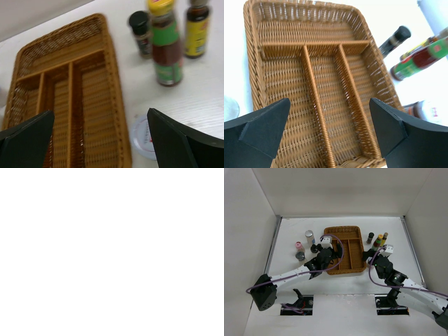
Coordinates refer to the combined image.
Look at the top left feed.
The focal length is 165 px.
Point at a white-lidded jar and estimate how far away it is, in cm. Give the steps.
Pixel: (143, 136)
Opposite edges: (136, 119), (145, 157)
Size in the image = sqrt((145 - 136)**2 + (157 - 119)**2) = 39 px
Actual size ~ 5.3 cm
Depth = focal length * actual size / size in the image = 165 * 5.3 / 39 = 22.4 cm
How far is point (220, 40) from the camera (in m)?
0.33
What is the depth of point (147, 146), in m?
0.21
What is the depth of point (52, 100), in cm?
41.6
